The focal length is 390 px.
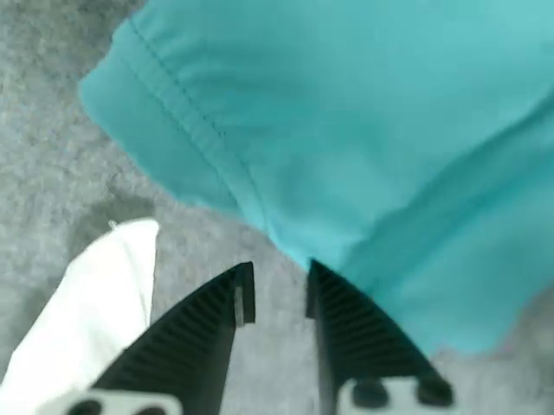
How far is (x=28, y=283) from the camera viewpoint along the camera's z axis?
18.2 cm

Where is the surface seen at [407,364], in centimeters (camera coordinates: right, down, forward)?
(2.8, 3.3, 8.4)

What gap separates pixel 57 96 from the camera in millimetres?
150

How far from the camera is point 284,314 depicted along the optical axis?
18.5 centimetres

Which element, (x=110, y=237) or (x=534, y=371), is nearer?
(x=110, y=237)

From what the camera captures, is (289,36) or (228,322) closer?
(228,322)

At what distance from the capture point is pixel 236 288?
118 millimetres

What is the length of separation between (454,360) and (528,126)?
0.117 metres

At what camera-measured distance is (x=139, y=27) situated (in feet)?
0.452

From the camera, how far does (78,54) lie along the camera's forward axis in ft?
0.471

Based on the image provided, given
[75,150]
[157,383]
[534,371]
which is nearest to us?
[157,383]

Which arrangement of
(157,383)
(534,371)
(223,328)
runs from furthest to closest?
(534,371) → (223,328) → (157,383)

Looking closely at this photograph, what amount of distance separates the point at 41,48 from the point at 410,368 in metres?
0.159

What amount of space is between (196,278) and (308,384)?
82mm

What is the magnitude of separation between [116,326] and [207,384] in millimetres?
110

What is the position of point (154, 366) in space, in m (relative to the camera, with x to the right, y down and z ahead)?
(-0.026, 0.034, 0.085)

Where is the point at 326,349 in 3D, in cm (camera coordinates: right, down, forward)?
(1.2, 3.3, 9.1)

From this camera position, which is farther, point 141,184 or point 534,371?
point 534,371

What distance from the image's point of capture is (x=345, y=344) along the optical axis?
0.300 ft

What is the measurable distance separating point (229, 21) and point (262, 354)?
150 millimetres

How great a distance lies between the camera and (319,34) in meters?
0.135

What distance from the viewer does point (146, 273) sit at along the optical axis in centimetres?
17.5

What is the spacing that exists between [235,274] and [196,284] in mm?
62
